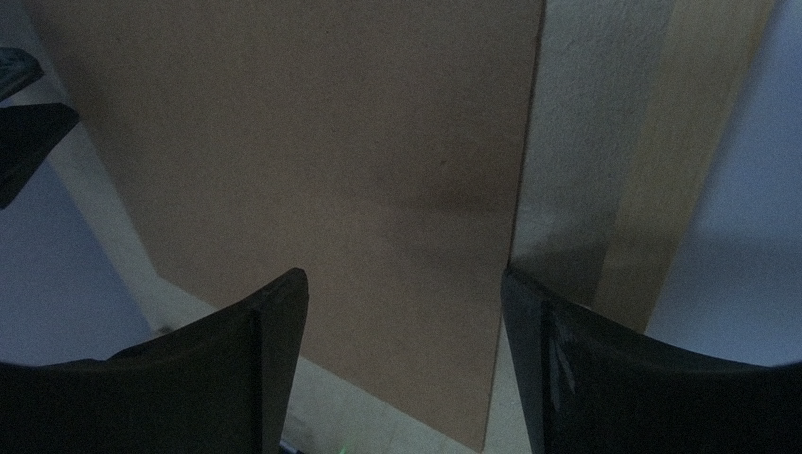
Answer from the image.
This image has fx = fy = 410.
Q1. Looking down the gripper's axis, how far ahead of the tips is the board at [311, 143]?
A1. 5.1 cm

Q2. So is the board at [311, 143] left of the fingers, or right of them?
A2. left

